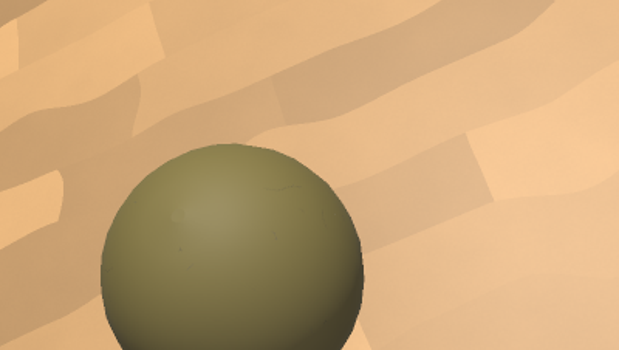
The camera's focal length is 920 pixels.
Please identify which of the surface at (400, 3) and the ball located at (232, 276) is nearest the camera.
1) the ball located at (232, 276)
2) the surface at (400, 3)
1

Can you measure the ball located at (232, 276) to the surface at (512, 330)?
1) 16.0 cm
2) 4.1 cm
3) 31.4 cm
4) 8.1 cm
4

Give the depth of the surface at (528, 123) relative to the camera.
1) 57.5 cm
2) 123.1 cm
3) 26.8 cm
3

From where the camera is, is the surface at (480, 95) the more distant one compared to the surface at (512, 330)?
1) Yes
2) No
1

